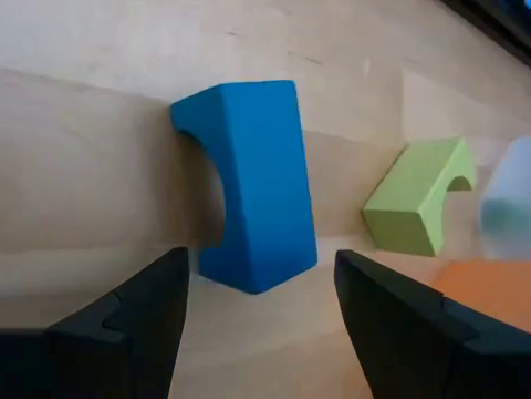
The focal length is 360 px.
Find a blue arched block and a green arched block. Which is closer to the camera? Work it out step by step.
Blue arched block: pixel (240, 116), depth ≈ 9.9 cm
Green arched block: pixel (431, 170), depth ≈ 17.6 cm
Compare the depths: 9.9 < 17.6
Closer: blue arched block
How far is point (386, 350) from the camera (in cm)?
7.7
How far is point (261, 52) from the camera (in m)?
0.141
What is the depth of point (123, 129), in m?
0.110
